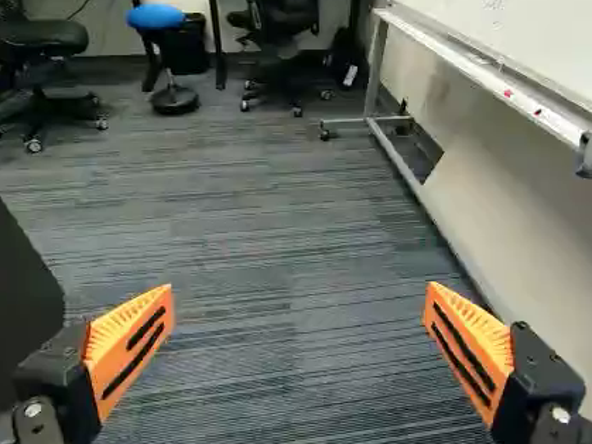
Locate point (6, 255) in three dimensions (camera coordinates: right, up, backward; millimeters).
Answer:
(-738, -83, -835)

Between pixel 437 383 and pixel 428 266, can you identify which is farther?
pixel 428 266

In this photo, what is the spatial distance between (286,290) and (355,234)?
40.5cm

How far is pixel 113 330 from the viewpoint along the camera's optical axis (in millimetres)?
137

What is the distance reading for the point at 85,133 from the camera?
1.996 metres

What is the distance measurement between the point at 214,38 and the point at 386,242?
2.213m

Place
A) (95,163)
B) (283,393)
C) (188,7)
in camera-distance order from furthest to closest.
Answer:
(188,7) > (95,163) > (283,393)

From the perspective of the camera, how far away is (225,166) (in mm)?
1770

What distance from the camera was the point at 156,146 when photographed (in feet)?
6.254

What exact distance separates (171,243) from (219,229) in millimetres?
199

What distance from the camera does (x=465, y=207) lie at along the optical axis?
131.8cm

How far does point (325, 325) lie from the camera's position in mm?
1101

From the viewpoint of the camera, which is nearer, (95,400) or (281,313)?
(95,400)

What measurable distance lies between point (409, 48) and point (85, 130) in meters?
2.021

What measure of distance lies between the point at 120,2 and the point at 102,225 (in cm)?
215.1

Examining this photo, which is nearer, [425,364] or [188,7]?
[425,364]

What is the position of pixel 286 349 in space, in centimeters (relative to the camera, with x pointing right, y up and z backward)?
(-3.2, -39.1, -103.7)

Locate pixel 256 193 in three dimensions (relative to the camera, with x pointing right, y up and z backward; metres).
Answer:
(-0.192, 0.142, -1.604)

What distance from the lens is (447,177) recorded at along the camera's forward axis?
56.60 inches

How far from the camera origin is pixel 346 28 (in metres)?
2.782

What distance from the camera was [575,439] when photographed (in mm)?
98

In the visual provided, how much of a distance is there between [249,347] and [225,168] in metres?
1.000

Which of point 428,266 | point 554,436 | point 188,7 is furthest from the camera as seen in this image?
point 188,7
